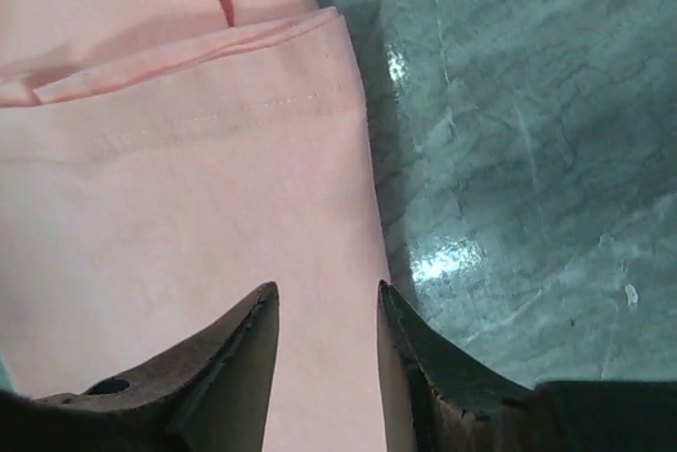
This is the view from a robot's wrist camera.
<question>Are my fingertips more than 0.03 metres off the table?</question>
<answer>Yes</answer>
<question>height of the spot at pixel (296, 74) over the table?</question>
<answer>0.018 metres</answer>
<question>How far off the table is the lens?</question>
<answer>0.172 metres</answer>
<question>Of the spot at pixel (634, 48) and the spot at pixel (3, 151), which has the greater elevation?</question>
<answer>The spot at pixel (3, 151)</answer>
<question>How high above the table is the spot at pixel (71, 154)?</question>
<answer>0.025 metres</answer>
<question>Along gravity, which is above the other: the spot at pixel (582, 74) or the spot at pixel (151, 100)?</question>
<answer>The spot at pixel (151, 100)</answer>
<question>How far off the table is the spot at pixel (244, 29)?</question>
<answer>0.019 metres</answer>
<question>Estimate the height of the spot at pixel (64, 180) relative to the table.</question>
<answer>0.022 metres</answer>
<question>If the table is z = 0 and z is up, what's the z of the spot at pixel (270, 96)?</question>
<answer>0.018 metres</answer>
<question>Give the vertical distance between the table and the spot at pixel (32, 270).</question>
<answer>0.019 metres</answer>
